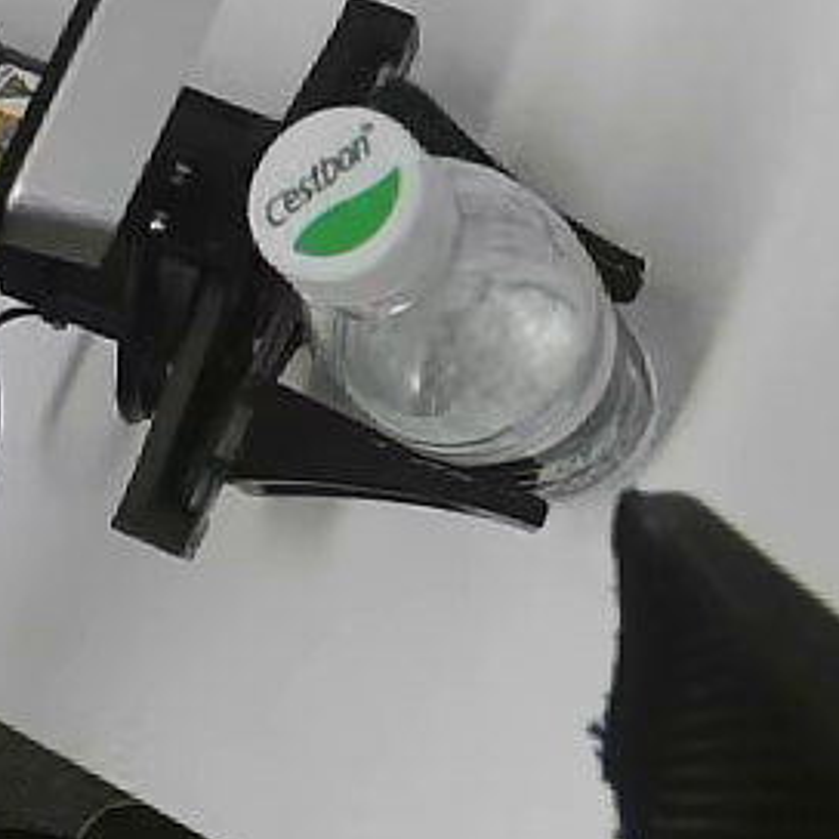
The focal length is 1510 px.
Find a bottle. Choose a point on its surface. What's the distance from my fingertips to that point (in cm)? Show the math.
Where the fingertips would meet: pixel (245, 619), depth: about 12.1 cm
Bottle: pixel (470, 328), depth: about 29.5 cm
Forward = object depth - fingertip depth = 29.5 - 12.1 = 17.4 cm
Right of the fingertips: about 4.2 cm
Down from the fingertips: about -2.0 cm
Straight-line distance = sqrt(forward^2 + right^2 + down^2) = sqrt(17.4^2 + 4.2^2 + (-2.0)^2) = 18.0 cm
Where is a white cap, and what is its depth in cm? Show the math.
Position in the image: (353, 214)
Edges: (278, 138), (422, 281)
Size in the image = sqrt((422 - 278)^2 + (281 - 138)^2) = 203 px
Physical size: about 3.5 cm
Distance from the camera = focal length * physical size / size in the image = 1510 * 3.5 / 203 = 26.0 cm
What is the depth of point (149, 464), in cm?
36.2
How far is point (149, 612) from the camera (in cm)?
44.2
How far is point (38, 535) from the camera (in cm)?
46.4
